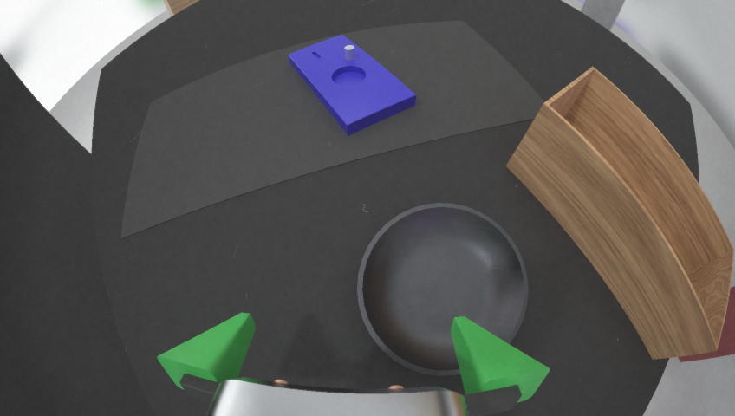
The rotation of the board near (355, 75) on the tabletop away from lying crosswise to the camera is 59°.
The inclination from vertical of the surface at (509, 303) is 46°.
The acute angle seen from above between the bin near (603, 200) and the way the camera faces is 31°.
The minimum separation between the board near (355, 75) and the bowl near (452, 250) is 88 mm.
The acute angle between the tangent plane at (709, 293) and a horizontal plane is 90°.
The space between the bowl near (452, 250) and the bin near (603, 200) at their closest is 58 mm.
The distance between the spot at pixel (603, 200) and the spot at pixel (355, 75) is 238 mm.
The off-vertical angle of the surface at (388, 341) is 40°.
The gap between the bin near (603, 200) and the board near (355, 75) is 96 mm.
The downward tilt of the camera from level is 64°.
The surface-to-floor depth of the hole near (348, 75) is 7 mm.
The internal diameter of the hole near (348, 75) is 33 mm.
